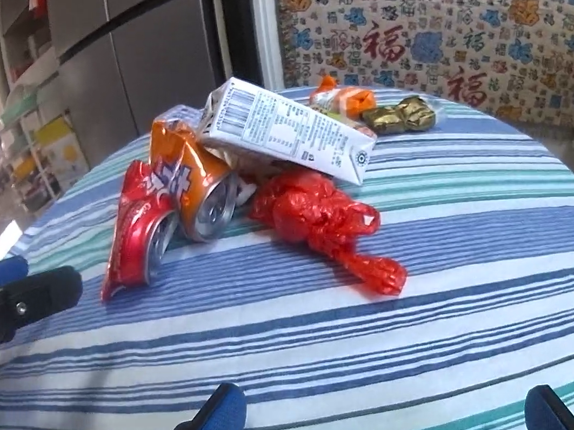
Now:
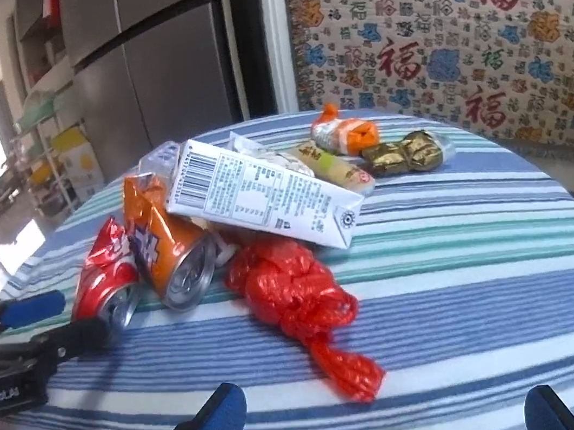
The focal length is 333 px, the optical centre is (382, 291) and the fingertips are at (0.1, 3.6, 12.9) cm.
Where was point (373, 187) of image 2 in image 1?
[375, 142]
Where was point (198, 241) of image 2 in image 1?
[224, 176]
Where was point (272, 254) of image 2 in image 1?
[299, 181]
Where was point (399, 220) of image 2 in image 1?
[401, 167]
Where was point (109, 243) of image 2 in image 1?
[143, 180]
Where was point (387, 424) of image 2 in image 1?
[412, 319]
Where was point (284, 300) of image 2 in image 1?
[313, 216]
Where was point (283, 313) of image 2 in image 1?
[312, 227]
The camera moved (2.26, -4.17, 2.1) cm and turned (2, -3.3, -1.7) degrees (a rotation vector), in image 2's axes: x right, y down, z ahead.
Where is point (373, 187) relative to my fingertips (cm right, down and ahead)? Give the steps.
In image 1: (375, 142)
Lens distortion: too large to triangulate
Depth by eye ≈ 28.1 cm
Right of the camera ≈ -0.8 cm
Down from the camera ≈ -9.1 cm
Offset = (right, down, depth) − fingertips = (-0.8, -9.1, 28.1) − (0.1, 3.6, 12.9) = (-0.9, -12.7, 15.2) cm
Between the fingers? no
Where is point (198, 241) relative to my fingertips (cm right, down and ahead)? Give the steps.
In image 1: (224, 176)
Lens distortion: too large to triangulate
Depth by eye ≈ 17.3 cm
Right of the camera ≈ -10.9 cm
Down from the camera ≈ -3.0 cm
Offset = (right, down, depth) − fingertips = (-10.9, -3.0, 17.3) − (0.1, 3.6, 12.9) = (-11.0, -6.6, 4.4) cm
Between the fingers? no
